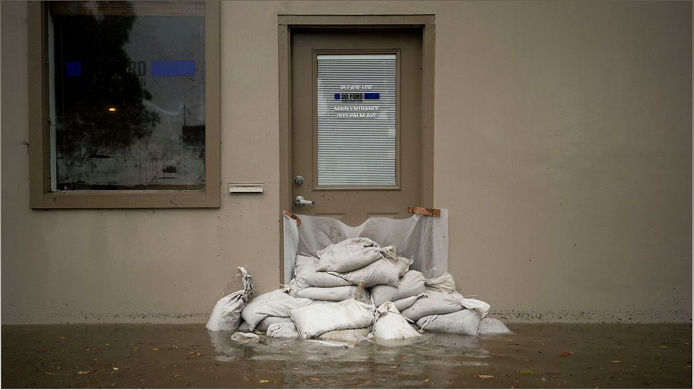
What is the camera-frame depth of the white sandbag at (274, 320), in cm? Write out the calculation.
Edges: (258, 331), (288, 316)
Real size parallel to the image plane ≈ 24.9 cm
Size in the image = sqrt((288 - 258)^2 + (331 - 316)^2) = 34 px
Focal length ≈ 630 px
Depth = focal length * real size / size in the image = 630 * 24.9 / 34 = 461.4 cm
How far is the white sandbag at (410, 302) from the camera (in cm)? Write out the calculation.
Edges: (396, 308), (424, 294)
Real size parallel to the image plane ≈ 23.3 cm
Size in the image = sqrt((424 - 396)^2 + (308 - 294)^2) = 31 px
Depth = focal length * real size / size in the image = 630 * 23.3 / 31 = 473.5 cm
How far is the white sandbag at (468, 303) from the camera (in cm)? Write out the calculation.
Edges: (451, 293), (486, 315)
Real size parallel to the image plane ≈ 31.4 cm
Size in the image = sqrt((486 - 451)^2 + (315 - 293)^2) = 41 px
Depth = focal length * real size / size in the image = 630 * 31.4 / 41 = 482.5 cm
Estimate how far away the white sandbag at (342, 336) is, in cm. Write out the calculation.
Edges: (315, 338), (367, 335)
Real size parallel to the image plane ≈ 36.1 cm
Size in the image = sqrt((367 - 315)^2 + (338 - 335)^2) = 52 px
Depth = focal length * real size / size in the image = 630 * 36.1 / 52 = 437.4 cm
